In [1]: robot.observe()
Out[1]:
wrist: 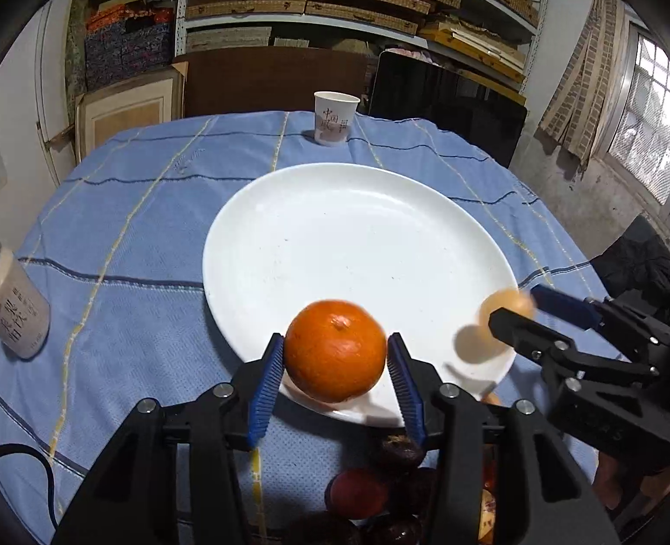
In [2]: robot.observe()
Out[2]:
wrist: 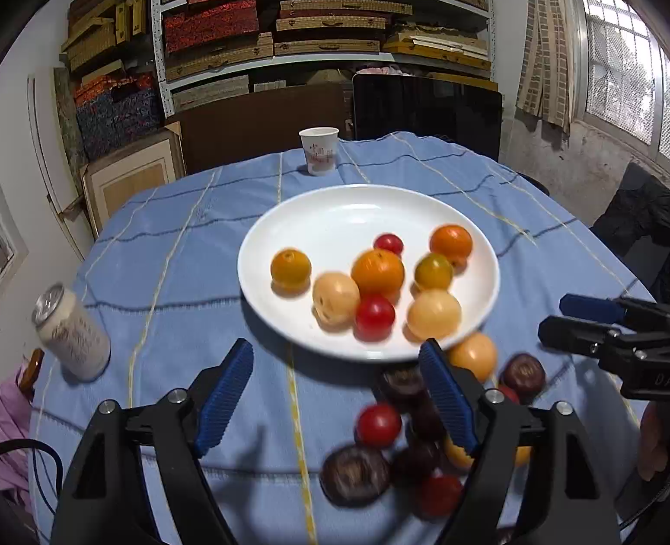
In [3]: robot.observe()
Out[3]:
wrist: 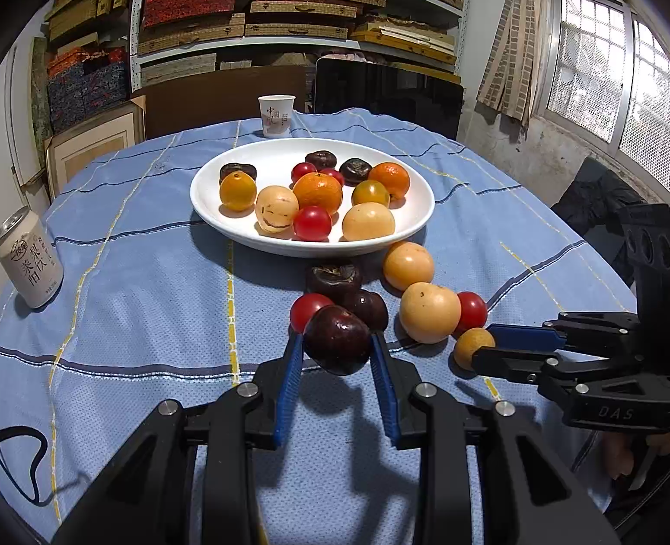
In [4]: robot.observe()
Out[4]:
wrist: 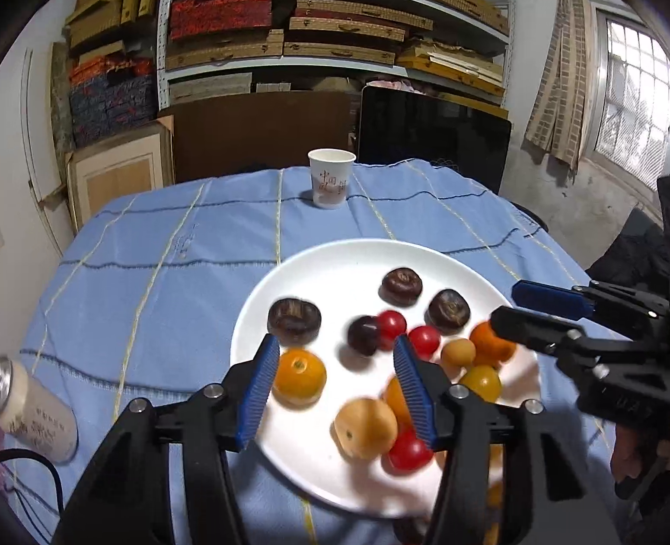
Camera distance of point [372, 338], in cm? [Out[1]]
10.5 centimetres

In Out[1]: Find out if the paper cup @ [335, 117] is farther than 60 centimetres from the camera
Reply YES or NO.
NO

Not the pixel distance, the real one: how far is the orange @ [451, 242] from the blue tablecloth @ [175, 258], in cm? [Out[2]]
33.0 centimetres

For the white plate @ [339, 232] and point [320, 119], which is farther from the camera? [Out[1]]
point [320, 119]

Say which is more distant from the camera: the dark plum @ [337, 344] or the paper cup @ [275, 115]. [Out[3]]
the paper cup

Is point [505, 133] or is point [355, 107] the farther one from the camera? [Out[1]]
point [505, 133]

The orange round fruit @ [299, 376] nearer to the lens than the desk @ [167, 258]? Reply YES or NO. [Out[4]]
YES

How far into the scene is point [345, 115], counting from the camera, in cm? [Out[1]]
35.5 centimetres

